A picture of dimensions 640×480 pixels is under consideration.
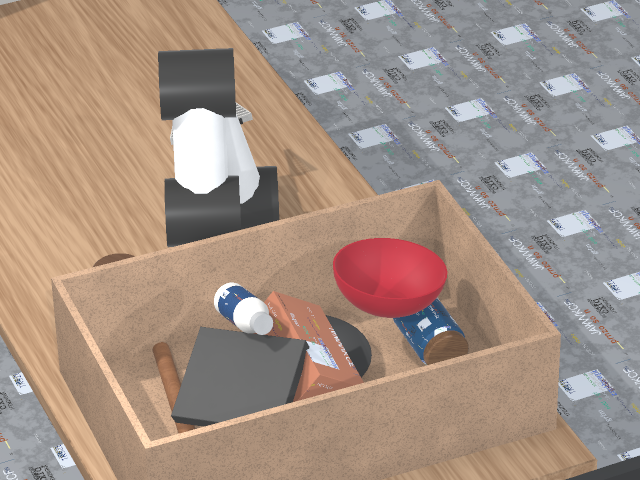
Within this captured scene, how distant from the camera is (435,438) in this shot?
3.648 metres

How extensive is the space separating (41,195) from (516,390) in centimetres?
93.9

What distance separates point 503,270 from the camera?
3.749 m

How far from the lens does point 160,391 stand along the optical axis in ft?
12.490

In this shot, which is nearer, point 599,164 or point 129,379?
point 129,379

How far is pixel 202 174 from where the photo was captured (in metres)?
3.841

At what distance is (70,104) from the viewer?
441.7cm

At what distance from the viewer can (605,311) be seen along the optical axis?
194.41 inches

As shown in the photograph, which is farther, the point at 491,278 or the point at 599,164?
the point at 599,164

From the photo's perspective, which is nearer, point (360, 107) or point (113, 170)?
point (113, 170)

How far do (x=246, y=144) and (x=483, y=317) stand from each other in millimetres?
437

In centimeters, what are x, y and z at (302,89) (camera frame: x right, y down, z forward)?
(-3.7, -31.4, 556.0)

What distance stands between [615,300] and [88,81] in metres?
1.126

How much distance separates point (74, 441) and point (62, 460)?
0.908 m

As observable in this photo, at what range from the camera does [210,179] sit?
12.615 feet

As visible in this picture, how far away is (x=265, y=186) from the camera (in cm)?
399.2

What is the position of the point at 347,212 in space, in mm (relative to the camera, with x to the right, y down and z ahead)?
(40, -40, 3882)
